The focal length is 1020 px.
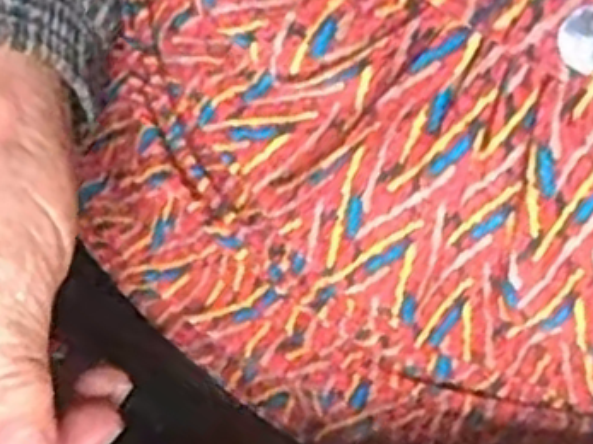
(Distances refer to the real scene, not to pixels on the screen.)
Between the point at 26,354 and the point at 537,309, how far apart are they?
0.395 feet

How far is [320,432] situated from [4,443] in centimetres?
11.9

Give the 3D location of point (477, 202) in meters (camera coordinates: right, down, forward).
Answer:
(0.041, -0.004, 0.232)

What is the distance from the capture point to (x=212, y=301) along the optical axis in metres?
0.305

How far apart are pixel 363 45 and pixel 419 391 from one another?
0.338ft

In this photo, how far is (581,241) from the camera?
0.226 metres

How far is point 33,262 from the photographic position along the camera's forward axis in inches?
9.42

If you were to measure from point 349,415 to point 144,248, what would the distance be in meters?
0.083

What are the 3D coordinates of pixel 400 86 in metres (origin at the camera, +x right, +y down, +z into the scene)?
(0.021, -0.028, 0.213)

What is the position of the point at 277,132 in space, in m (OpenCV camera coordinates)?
(-0.005, -0.022, 0.250)

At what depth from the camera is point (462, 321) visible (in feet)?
0.863

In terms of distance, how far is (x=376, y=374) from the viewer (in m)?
0.277

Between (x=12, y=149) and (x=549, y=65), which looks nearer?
(x=549, y=65)

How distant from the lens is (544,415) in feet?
0.895

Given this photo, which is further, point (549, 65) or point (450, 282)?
point (450, 282)

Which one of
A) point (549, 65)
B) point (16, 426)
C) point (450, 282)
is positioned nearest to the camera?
point (549, 65)

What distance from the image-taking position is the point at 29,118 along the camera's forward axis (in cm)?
25.8

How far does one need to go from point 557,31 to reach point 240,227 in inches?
4.44

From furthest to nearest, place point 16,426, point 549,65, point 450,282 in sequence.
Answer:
1. point 450,282
2. point 16,426
3. point 549,65

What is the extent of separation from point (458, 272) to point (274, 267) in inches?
2.06

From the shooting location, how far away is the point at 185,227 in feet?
0.986

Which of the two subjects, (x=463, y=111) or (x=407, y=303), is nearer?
(x=463, y=111)

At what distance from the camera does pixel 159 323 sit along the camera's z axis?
13.39 inches
